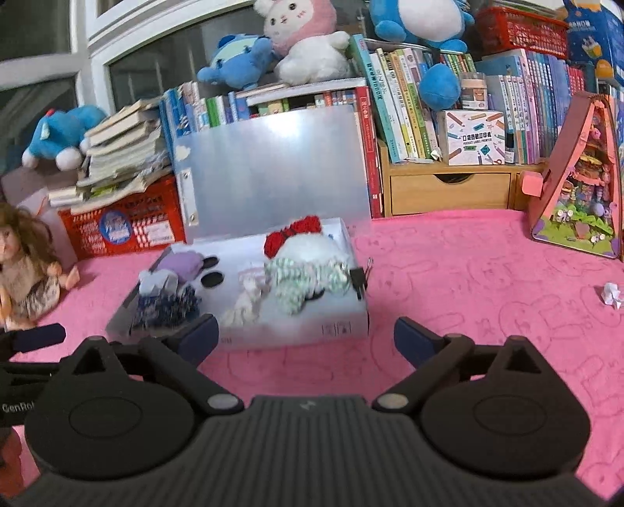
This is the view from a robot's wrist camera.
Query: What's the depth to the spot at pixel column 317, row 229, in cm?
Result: 41.1 cm
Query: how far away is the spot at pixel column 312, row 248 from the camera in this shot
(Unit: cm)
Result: 35.6 cm
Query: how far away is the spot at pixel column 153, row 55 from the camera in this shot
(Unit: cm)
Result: 61.3 cm
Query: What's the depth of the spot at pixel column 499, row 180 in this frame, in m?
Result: 0.427 m
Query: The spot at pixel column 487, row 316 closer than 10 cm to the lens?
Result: no
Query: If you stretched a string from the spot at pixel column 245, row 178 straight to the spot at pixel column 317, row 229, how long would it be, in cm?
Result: 15.3 cm
